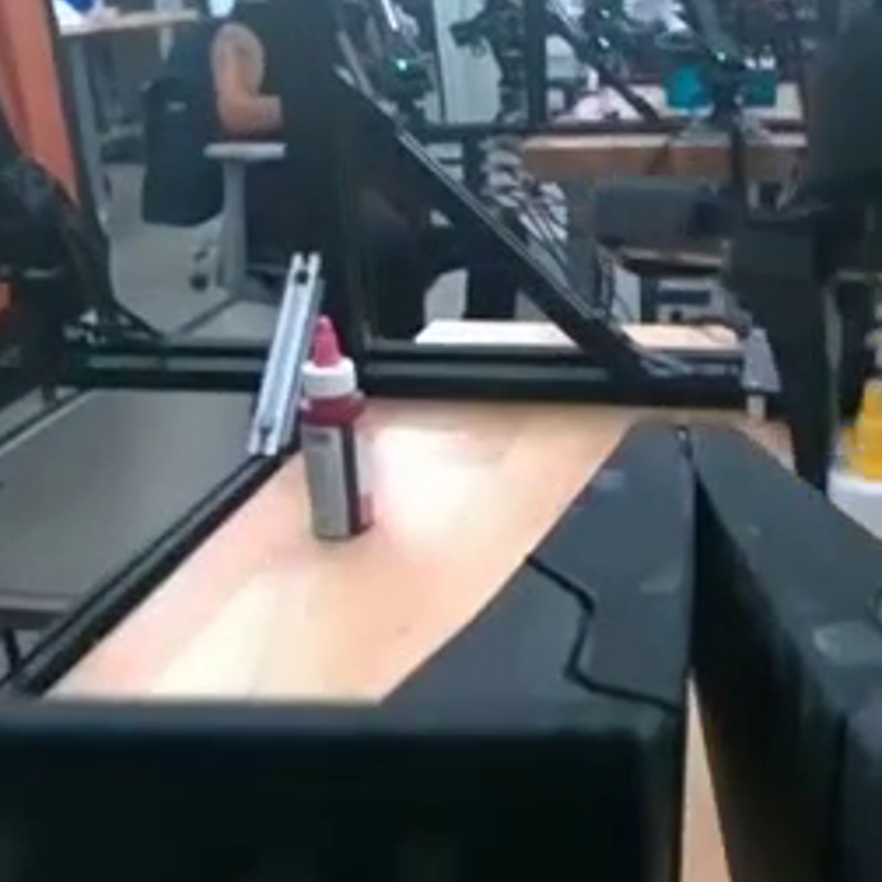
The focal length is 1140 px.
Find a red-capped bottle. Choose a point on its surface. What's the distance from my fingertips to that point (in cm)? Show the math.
Where the fingertips would meet: pixel (692, 492), depth ~ 10.9 cm
Red-capped bottle: pixel (341, 488), depth ~ 61.9 cm
Forward = object depth - fingertip depth = 61.9 - 10.9 = 51.0 cm
Right of the fingertips ~ -14.2 cm
Down from the fingertips ~ 8.5 cm
Straight-line distance = sqrt(forward**2 + right**2 + down**2) = sqrt(51.0**2 + (-14.2)**2 + 8.5**2) = 53.6 cm
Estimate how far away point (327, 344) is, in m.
0.623
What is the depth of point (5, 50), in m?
2.982
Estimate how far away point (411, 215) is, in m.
0.828
